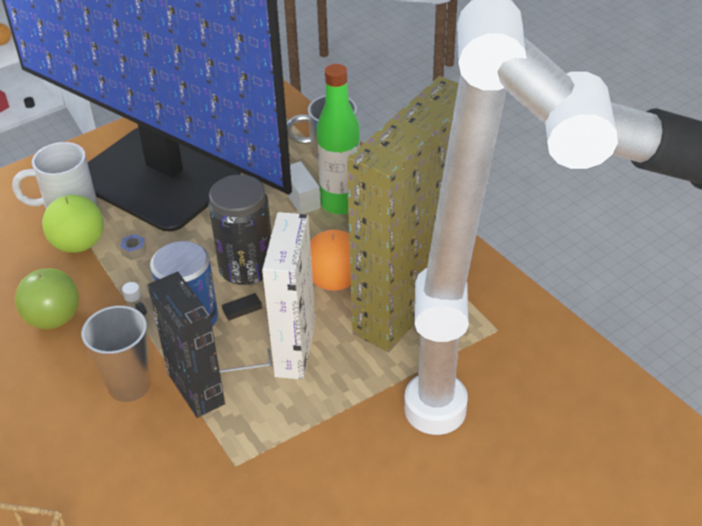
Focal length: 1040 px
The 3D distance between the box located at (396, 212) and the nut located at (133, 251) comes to 0.5 metres.
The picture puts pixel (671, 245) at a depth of 2.5 metres.
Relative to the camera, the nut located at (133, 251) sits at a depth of 1.5 metres.
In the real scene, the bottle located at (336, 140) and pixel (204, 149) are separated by 0.2 metres, point to point.
